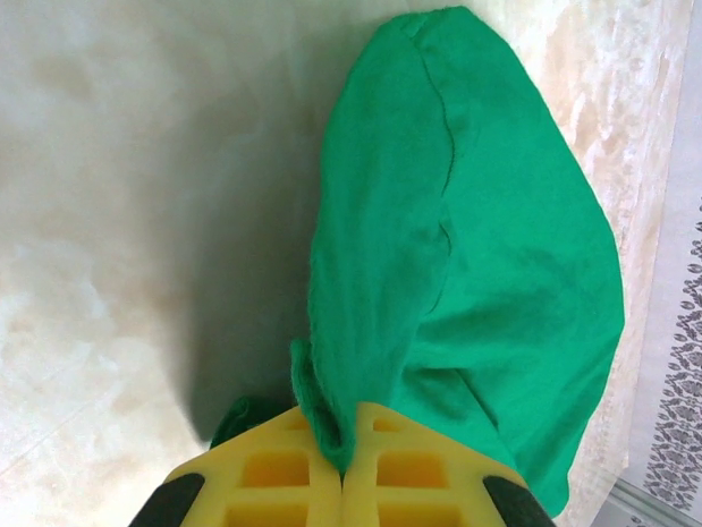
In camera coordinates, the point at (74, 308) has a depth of 12.9 centimeters.
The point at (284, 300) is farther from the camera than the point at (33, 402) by 5.4 centimeters.
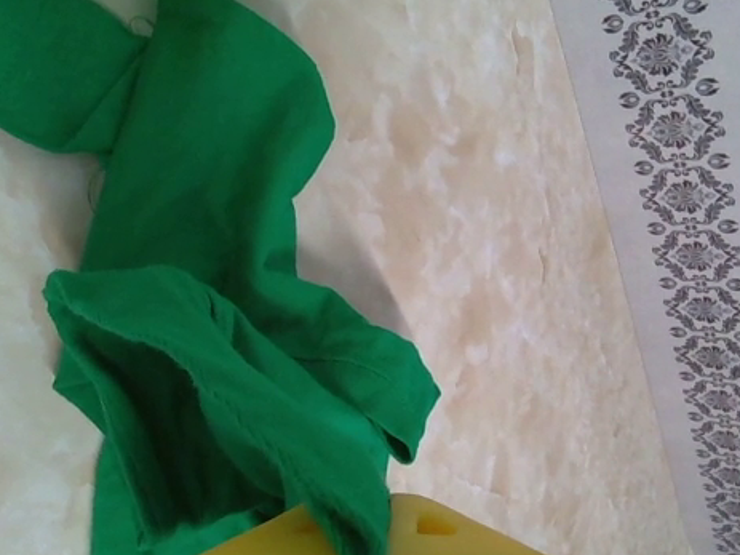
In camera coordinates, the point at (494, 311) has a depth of 44.3 centimeters.
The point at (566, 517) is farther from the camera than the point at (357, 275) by 19.6 centimeters.
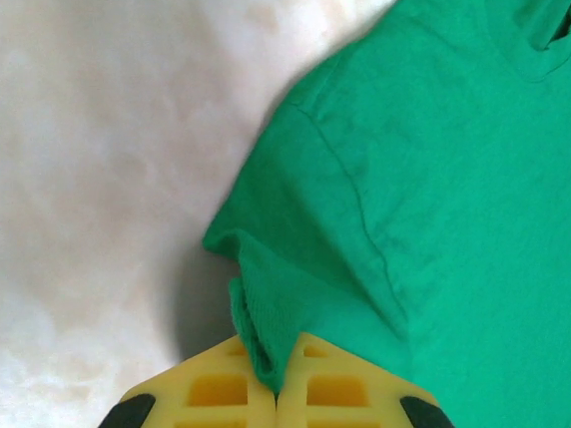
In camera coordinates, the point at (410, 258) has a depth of 21.8 centimeters.
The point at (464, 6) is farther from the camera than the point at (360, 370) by 13.7 centimeters.
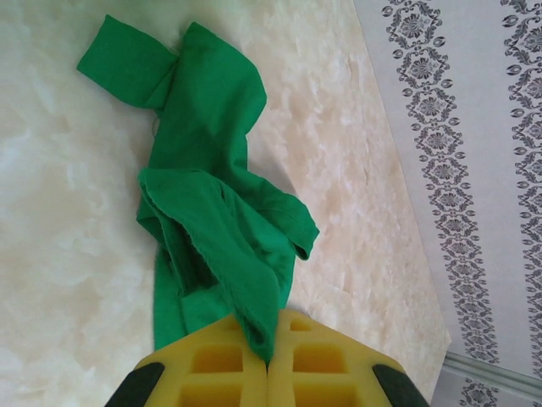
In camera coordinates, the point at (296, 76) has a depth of 38.8 centimeters.
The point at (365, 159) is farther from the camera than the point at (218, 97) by 23.2 centimeters.
